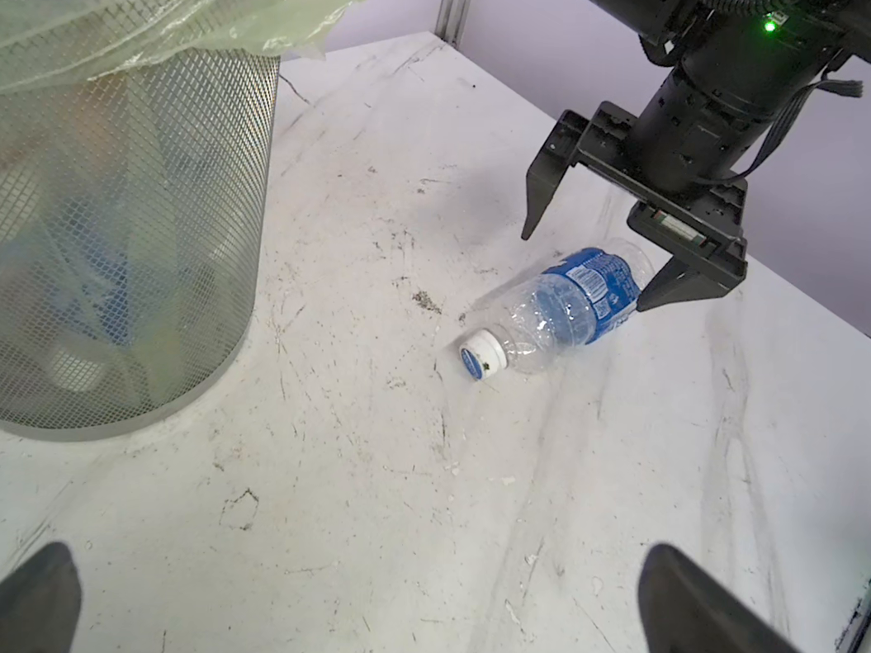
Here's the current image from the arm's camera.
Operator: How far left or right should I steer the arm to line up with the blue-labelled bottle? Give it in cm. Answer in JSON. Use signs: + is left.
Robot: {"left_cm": -15.7}
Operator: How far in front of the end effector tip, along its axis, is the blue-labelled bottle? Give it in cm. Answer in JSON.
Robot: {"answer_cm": 30.0}
